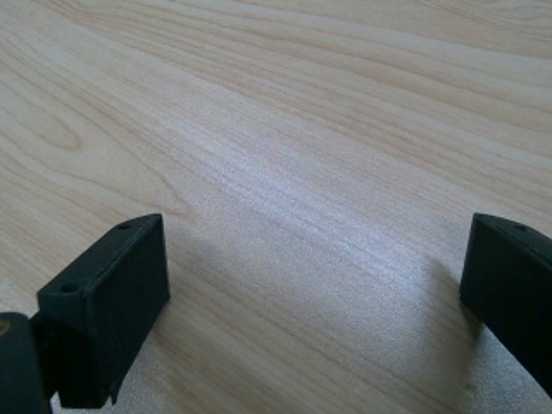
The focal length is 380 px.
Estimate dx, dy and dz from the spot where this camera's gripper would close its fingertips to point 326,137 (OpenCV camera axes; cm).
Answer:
(0.7, -3.0, 1.5)

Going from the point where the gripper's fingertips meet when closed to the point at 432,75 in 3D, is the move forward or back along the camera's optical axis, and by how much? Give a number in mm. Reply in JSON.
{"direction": "forward", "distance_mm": 28}

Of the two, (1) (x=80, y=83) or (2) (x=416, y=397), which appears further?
(1) (x=80, y=83)

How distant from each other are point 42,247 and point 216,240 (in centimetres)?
5.1

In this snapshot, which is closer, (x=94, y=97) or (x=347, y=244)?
(x=347, y=244)

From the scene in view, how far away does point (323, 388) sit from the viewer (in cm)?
9.1

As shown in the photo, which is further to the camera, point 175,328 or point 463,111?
point 463,111

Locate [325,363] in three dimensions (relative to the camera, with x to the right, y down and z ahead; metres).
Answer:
(0.012, 0.039, 0.094)

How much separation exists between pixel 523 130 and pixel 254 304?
0.353 feet

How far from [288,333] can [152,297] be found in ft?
0.120

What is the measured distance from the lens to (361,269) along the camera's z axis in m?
0.105

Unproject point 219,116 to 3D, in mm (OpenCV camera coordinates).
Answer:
(-20, -32, 132)

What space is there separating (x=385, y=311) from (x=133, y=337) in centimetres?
6.3

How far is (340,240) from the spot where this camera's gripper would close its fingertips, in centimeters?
1.0

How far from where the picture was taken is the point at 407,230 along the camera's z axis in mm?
110

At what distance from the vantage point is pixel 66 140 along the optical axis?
0.423ft

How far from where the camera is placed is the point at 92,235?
4.39 inches

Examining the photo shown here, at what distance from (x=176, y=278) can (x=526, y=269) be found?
8.3 cm

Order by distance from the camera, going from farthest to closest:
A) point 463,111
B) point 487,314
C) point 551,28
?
point 551,28 > point 463,111 > point 487,314

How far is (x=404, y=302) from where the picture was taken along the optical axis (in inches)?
3.94

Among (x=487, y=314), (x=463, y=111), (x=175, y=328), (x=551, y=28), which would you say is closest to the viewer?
(x=487, y=314)

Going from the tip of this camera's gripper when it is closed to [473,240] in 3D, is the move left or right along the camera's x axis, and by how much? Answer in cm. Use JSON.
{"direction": "right", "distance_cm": 3.3}

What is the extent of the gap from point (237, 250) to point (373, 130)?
6.2 centimetres

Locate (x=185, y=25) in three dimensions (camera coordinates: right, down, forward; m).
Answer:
(-0.038, -0.076, 0.157)

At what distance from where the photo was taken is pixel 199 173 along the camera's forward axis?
0.398 feet

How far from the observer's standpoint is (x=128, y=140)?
0.128m

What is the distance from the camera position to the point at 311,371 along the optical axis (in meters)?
0.093
